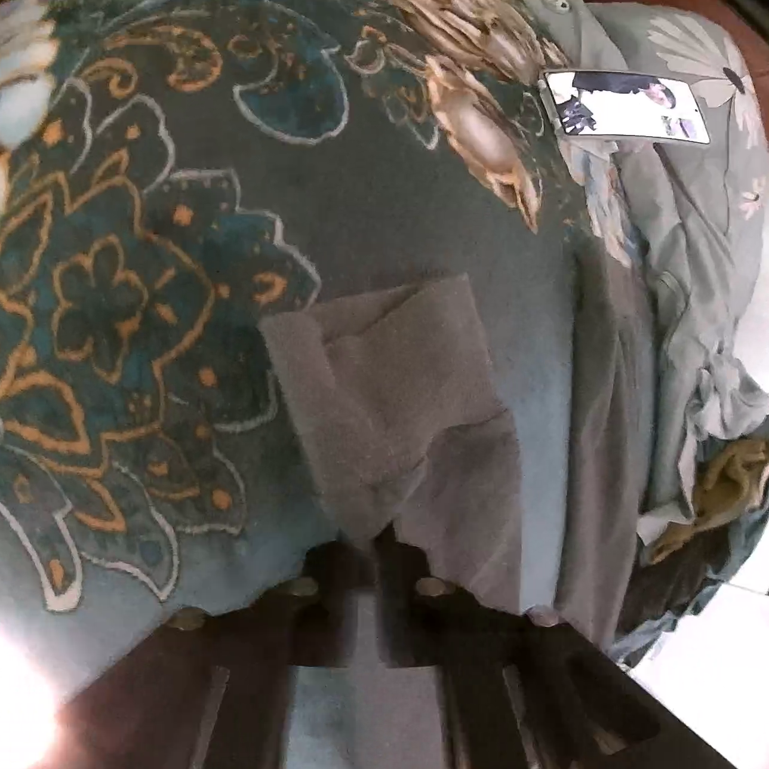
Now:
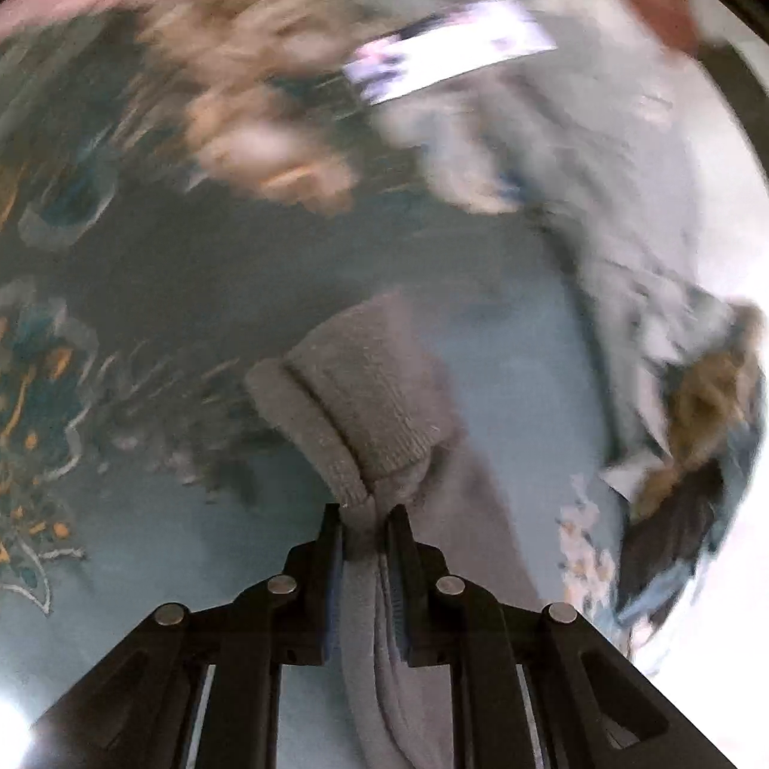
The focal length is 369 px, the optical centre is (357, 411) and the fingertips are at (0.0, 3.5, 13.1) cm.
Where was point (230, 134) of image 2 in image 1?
[457, 110]
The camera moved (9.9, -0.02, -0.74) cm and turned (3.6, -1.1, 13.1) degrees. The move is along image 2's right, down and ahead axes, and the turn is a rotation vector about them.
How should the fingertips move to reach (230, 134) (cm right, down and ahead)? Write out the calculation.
Same point in image 1: (457, 110)
Lens distortion: too large to triangulate
Depth: about 16.9 cm
Right of the camera: about -7.9 cm
Down from the camera: about -17.2 cm
From the fingertips = (right, down, depth) - fingertips = (-7.9, -17.2, 16.9) - (0.0, 3.5, 13.1) = (-7.9, -20.7, 3.8) cm
Between the fingers? no
